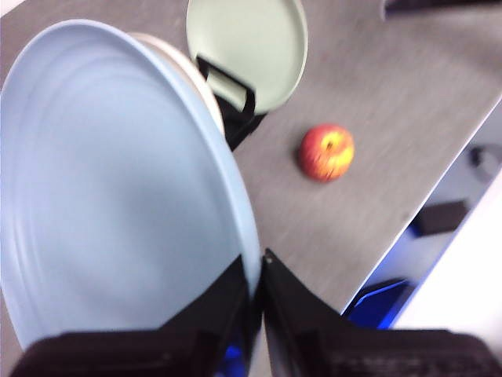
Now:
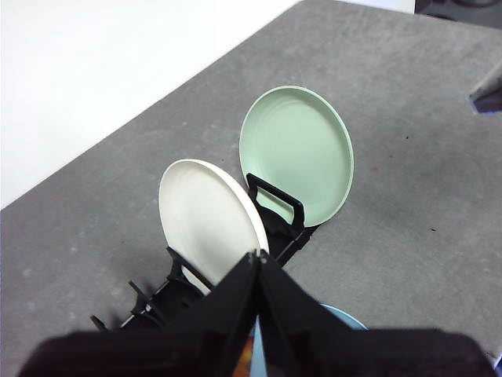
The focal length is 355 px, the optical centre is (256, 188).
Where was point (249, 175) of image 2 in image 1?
[198, 58]
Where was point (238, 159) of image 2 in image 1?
[184, 38]
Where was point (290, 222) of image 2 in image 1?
[241, 110]
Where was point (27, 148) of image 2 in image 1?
out of view
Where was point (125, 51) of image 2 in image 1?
out of view
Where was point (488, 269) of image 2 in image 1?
[412, 151]
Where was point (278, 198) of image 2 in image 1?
[229, 81]
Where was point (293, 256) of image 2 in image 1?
[244, 141]
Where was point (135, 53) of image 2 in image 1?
out of view
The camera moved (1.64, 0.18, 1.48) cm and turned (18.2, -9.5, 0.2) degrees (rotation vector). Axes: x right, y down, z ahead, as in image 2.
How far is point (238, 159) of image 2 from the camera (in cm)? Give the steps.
Same point in image 1: (184, 38)
Lens distortion: small
With the camera's turn undone = (184, 38) rotated by (-18.2, 9.5, -0.2) degrees = (247, 161)
Shift in x = 247 - 238 = 9 px, too small to triangulate
Depth by eye ≈ 65.8 cm
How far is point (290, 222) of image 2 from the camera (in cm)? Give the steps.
Same point in image 1: (241, 110)
Lens distortion: small
With the camera's turn undone = (241, 110) rotated by (-18.2, 9.5, -0.2) degrees = (300, 224)
Shift in x = 300 - 290 = 10 px
Pixels from centre = 300 - 256 = 44 px
Depth = (focal length * move right - pixels from centre * move ahead) / shift = (355 * 1.64 - 44 * 1.48) / 10 = (582.2 - 65.12) / 10 = 517.08 / 10 = 51.7 cm
